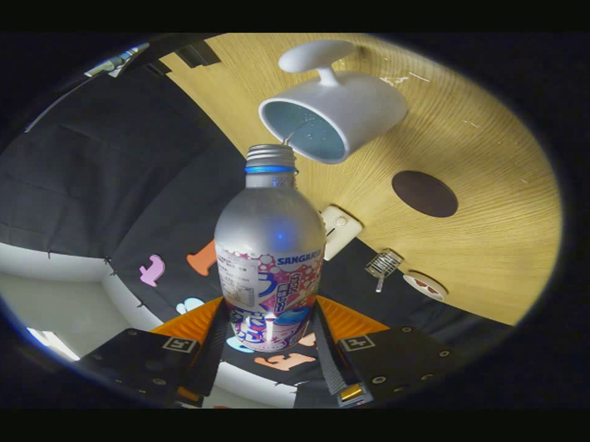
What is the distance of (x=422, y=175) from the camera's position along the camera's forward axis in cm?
16.4

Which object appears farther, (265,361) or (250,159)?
(265,361)

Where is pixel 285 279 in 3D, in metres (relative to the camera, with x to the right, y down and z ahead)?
(-0.004, 0.033, 0.096)

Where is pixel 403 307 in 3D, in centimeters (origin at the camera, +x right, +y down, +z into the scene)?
(56.0, 47.1, 80.9)

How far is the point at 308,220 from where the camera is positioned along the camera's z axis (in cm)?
10.1

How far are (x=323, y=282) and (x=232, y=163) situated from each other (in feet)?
2.336

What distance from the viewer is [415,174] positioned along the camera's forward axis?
0.171m

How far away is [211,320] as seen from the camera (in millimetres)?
96

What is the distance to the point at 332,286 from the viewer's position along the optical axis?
804mm

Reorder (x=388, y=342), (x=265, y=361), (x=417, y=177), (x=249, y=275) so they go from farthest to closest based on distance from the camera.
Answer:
1. (x=265, y=361)
2. (x=417, y=177)
3. (x=249, y=275)
4. (x=388, y=342)

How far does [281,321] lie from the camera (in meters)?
0.106

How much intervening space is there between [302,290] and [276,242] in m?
0.038

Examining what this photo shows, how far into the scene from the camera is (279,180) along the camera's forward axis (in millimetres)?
102

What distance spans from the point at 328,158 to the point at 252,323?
0.130m

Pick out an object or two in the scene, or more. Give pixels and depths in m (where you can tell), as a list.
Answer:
- cup (335, 113)
- coaster (425, 194)
- bottle (271, 245): 0.090 m
- counter (479, 245)

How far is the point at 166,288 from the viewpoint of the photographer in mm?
765

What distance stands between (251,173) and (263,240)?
0.042 m

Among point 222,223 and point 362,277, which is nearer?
point 222,223
